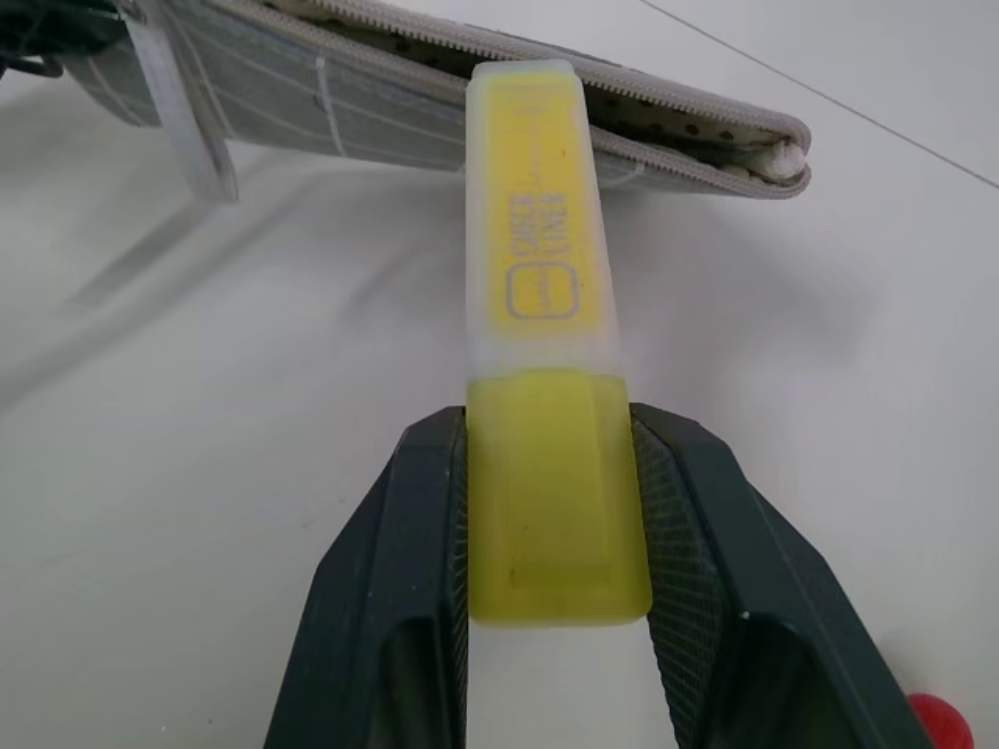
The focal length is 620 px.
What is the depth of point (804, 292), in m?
0.221
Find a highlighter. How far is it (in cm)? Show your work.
Location: (543, 389)
Endpoints: (470, 345), (617, 342)
Span in pixels = sqrt((617 - 470)**2 + (345 - 342)**2) = 147 px
Real span ~ 2.2 cm
Depth = focal length * real span / span in pixels = 620 * 2.2 / 147 = 9.3 cm
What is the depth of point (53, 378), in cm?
21.4
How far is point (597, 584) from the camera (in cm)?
7.6
